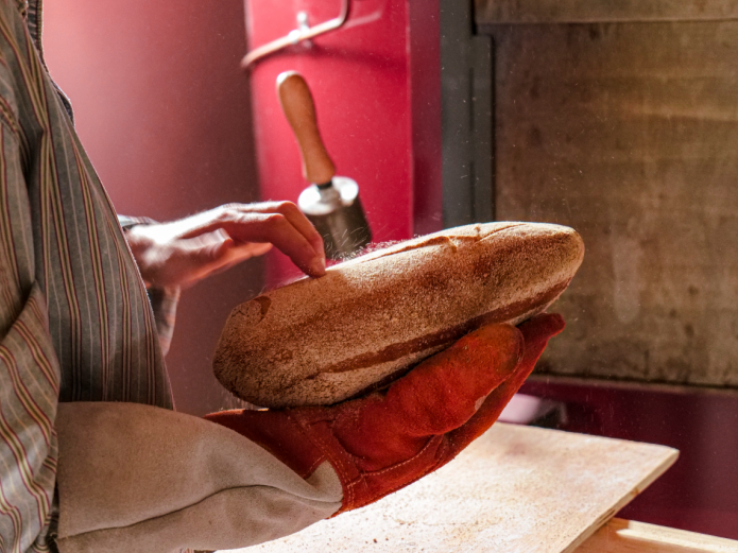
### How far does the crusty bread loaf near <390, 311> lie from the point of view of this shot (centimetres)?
Maybe 86.7 cm.

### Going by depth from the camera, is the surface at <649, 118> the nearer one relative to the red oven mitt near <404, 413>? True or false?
False

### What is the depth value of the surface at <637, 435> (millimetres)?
It's 1274 mm away.

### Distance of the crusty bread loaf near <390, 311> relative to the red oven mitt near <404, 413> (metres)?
It's about 0.078 m.

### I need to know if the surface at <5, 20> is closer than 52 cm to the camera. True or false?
False

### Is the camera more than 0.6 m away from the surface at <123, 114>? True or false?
True

